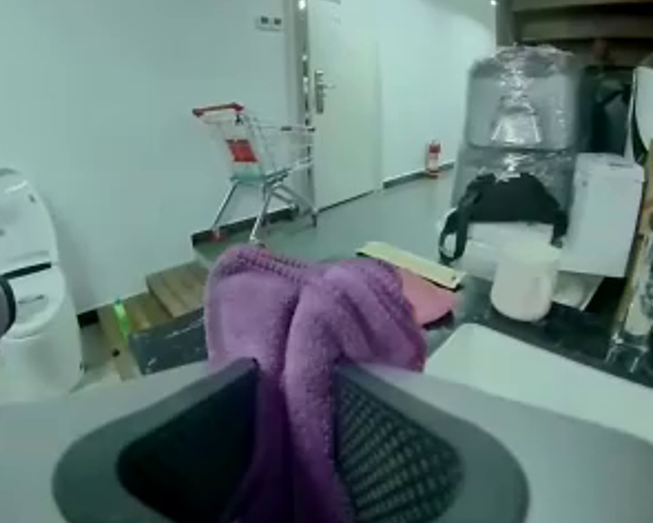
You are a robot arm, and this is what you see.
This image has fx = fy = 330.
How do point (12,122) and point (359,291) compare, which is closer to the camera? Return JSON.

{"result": "point (359,291)"}

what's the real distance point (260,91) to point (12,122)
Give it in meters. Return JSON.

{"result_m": 1.54}

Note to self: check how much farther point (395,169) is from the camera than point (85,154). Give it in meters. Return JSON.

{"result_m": 1.91}

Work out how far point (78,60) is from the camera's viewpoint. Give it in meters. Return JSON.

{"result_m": 1.27}

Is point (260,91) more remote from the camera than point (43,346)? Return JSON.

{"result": true}

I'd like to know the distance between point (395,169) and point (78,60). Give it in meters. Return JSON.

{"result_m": 2.93}

